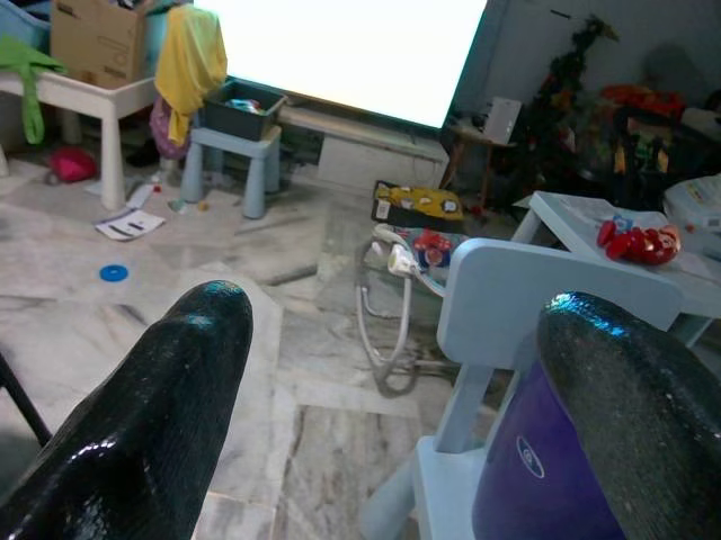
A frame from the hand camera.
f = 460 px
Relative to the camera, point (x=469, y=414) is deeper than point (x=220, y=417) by 63.7 cm.
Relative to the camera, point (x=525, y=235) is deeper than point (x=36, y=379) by 48.9 cm.
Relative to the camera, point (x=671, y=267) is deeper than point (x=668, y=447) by 114.0 cm.
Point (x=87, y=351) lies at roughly 106.6 cm from the camera.
